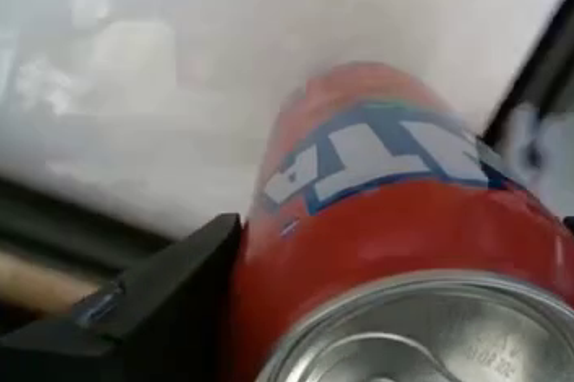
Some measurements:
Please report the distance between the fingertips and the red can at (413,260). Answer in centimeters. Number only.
4.2

